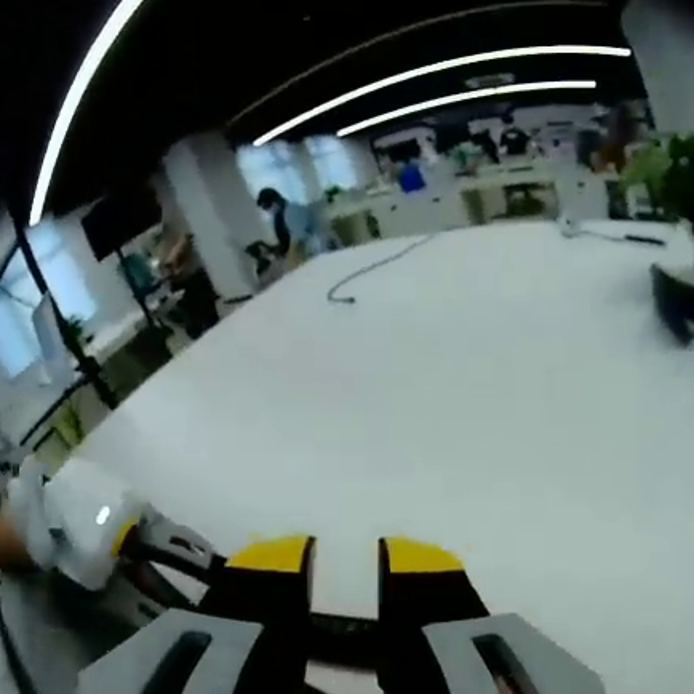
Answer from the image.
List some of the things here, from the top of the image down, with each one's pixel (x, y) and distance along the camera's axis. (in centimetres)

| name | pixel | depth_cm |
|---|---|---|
| black monitor | [448, 136] | 352.5 |
| black monitor | [406, 151] | 389.7 |
| small blue object | [411, 179] | 299.3 |
| black monitor | [119, 218] | 160.1 |

